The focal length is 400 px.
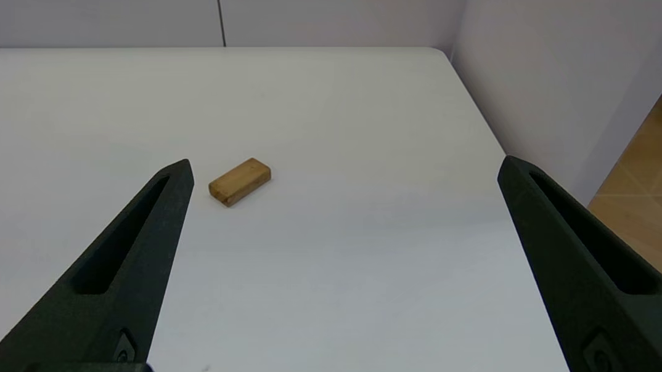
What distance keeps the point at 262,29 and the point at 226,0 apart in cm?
7.2

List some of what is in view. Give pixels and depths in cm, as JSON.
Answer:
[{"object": "rectangular block", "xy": [240, 180], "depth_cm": 39.1}]

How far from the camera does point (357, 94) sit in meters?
0.569

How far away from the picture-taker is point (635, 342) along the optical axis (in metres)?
0.068

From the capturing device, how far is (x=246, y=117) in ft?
1.681

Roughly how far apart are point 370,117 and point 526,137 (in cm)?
18.5

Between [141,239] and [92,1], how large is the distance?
69.0cm

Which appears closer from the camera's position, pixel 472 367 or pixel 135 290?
pixel 135 290

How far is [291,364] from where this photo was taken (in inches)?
10.39

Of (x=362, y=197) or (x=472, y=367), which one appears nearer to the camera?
(x=472, y=367)

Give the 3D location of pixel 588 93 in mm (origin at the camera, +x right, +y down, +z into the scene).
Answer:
(230, -82, 367)

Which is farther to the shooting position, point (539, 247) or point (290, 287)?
point (290, 287)

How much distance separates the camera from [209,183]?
0.385 metres

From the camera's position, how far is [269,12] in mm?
638

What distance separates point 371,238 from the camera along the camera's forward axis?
14.05 inches

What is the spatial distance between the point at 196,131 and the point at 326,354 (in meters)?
0.324

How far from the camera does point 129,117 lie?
50.1 centimetres

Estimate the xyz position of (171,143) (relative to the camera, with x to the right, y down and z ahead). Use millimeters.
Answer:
(-189, -51, 460)
